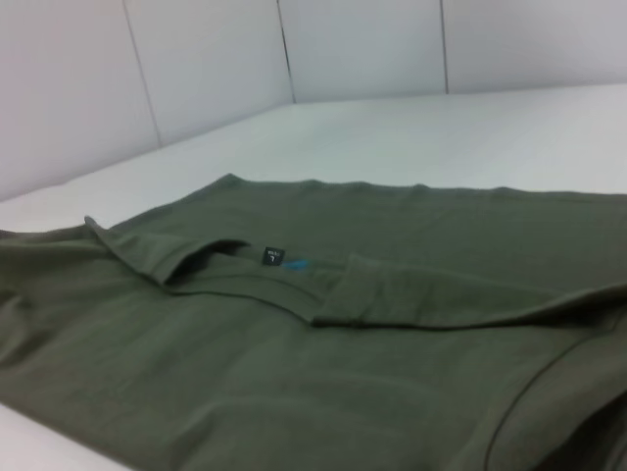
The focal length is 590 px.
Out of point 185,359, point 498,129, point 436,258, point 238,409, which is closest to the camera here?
point 238,409

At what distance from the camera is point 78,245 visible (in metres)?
0.587

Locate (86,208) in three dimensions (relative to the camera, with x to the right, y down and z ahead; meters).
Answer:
(-0.294, -0.037, 0.757)

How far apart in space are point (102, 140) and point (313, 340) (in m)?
0.793

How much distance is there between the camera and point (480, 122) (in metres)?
0.875

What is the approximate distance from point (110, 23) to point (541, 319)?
913 mm

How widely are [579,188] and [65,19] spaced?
808 mm

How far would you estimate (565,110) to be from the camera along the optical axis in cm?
85.4

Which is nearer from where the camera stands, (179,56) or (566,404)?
(566,404)

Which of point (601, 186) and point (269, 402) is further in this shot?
point (601, 186)

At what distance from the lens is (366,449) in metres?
0.259

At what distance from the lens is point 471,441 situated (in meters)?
0.256

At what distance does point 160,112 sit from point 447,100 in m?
0.526

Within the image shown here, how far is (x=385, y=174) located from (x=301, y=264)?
0.859 ft

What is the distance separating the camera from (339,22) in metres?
1.218

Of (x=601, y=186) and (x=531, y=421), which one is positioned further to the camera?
(x=601, y=186)

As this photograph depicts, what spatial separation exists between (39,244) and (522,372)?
18.69 inches

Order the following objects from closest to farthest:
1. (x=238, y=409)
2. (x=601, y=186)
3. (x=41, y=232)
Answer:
(x=238, y=409)
(x=601, y=186)
(x=41, y=232)

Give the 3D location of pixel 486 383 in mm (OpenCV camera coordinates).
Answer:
(81, 70, 290)

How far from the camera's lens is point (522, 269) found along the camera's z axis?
401 mm

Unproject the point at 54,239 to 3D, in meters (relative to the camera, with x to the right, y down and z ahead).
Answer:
(-0.270, 0.002, 0.612)

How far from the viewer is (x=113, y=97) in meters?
1.025

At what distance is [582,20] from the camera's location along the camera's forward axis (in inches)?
37.40
